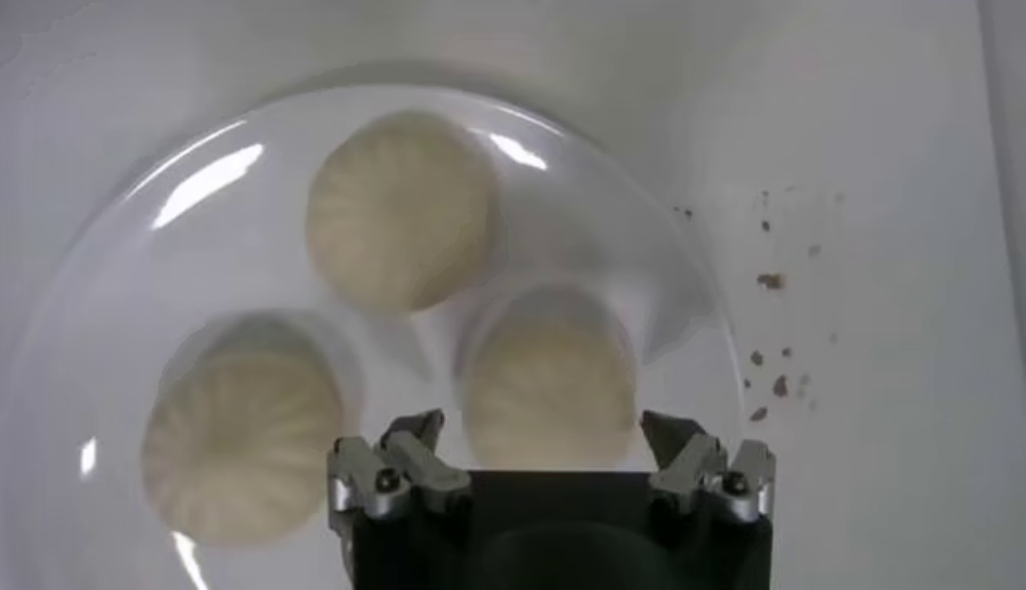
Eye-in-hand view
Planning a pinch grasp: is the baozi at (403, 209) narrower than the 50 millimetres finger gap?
no
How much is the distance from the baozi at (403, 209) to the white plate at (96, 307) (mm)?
132 millimetres
